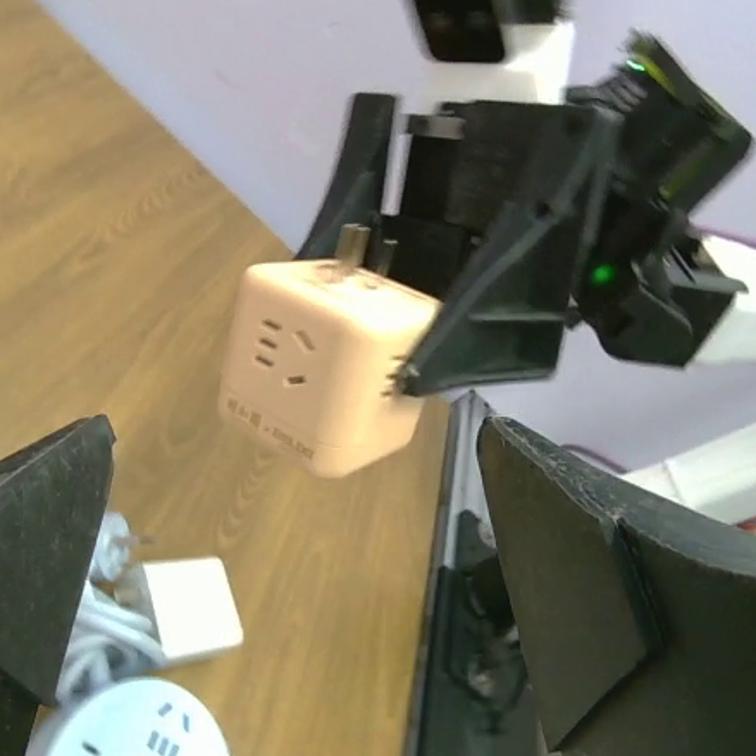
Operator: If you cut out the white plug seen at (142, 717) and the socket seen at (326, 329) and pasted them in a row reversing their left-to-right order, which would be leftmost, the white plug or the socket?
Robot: The socket.
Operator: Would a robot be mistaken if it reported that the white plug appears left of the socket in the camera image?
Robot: No.
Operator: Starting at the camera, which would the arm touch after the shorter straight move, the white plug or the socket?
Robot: The socket.
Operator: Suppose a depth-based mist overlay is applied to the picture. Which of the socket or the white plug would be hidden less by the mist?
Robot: The socket.
